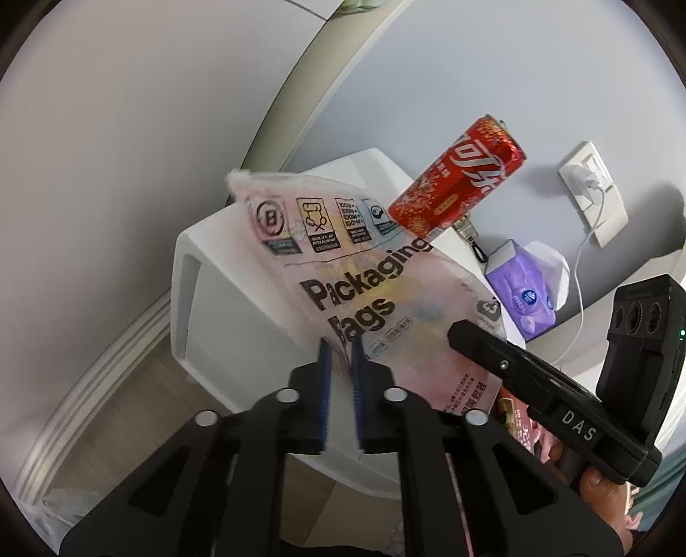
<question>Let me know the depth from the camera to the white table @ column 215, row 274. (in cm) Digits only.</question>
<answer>13</answer>
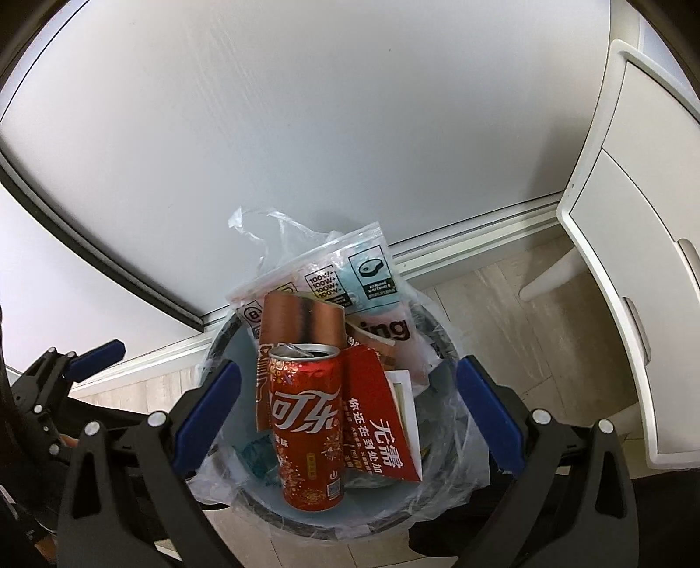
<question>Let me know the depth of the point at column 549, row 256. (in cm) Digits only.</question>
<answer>41</answer>
